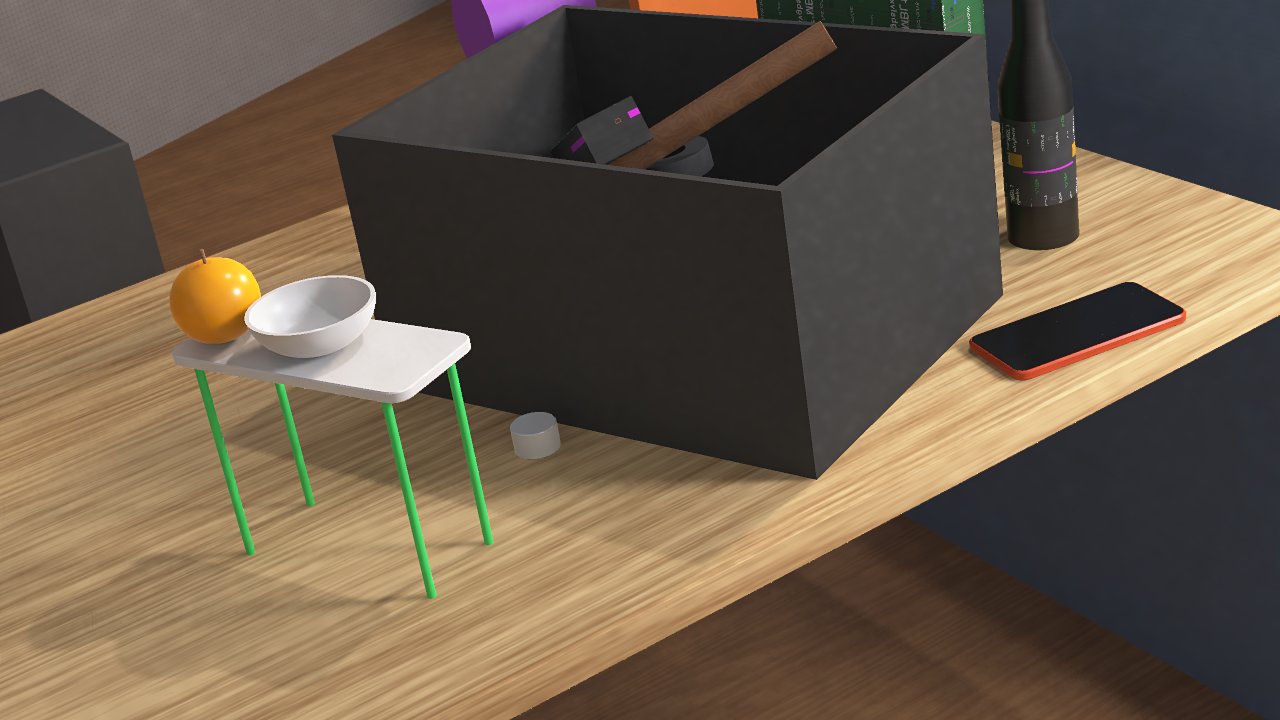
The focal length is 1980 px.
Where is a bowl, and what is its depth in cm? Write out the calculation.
Location: (310, 314)
Endpoints: (251, 332), (374, 302)
Apparent size = √((374 - 251)² + (332 - 302)²) = 127 px
Real size ≈ 8.1 cm
Distance from the camera = focal length × real size / apparent size = 1980 × 8.1 / 127 = 126.3 cm
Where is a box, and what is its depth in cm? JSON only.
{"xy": [605, 135], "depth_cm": 150.0}
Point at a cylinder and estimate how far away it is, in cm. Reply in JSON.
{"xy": [535, 435], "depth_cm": 146.0}
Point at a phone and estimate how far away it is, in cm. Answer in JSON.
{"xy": [1076, 330], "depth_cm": 150.6}
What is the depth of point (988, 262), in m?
1.56
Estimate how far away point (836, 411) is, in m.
1.39
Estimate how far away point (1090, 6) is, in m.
1.90
